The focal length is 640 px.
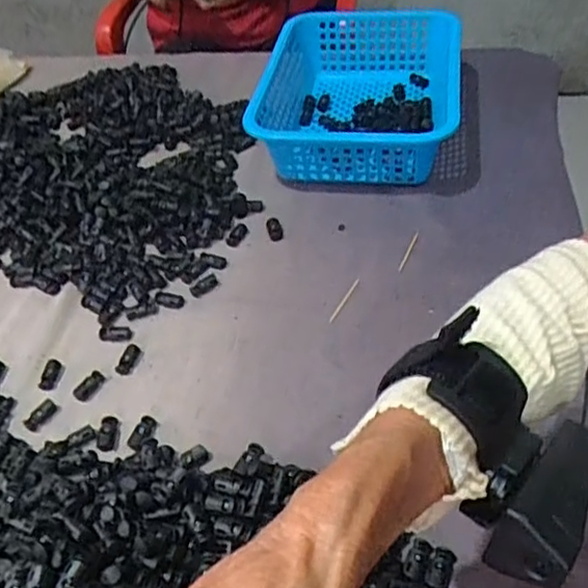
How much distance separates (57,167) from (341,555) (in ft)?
2.102

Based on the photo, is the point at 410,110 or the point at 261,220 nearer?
the point at 261,220

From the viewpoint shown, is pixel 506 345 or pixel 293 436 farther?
pixel 293 436

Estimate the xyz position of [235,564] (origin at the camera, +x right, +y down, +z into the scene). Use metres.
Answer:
(-0.017, 0.080, 0.190)

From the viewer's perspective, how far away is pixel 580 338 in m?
0.287

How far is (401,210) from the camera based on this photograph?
2.227 ft

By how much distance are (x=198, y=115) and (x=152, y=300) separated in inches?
11.93

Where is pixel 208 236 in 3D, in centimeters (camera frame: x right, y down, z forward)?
(-8.7, -5.9, 66.3)

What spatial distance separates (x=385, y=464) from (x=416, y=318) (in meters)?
0.365

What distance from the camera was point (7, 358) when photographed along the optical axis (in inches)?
22.89

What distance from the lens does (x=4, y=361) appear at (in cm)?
57.9

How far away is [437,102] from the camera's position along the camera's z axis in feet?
2.816

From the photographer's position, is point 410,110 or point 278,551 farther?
point 410,110

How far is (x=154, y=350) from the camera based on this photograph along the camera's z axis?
1.867 feet

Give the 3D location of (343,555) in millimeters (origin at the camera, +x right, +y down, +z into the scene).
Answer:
(15, 78, 191)

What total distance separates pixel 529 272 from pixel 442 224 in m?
0.357

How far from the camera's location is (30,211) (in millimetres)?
700

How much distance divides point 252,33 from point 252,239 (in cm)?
55.8

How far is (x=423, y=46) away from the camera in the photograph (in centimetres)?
81.9

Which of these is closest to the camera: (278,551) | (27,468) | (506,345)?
(278,551)

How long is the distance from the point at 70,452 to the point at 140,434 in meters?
0.052

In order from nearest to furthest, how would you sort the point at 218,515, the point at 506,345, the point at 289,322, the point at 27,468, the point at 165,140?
the point at 506,345 < the point at 218,515 < the point at 27,468 < the point at 289,322 < the point at 165,140

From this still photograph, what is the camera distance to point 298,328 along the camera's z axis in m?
0.567
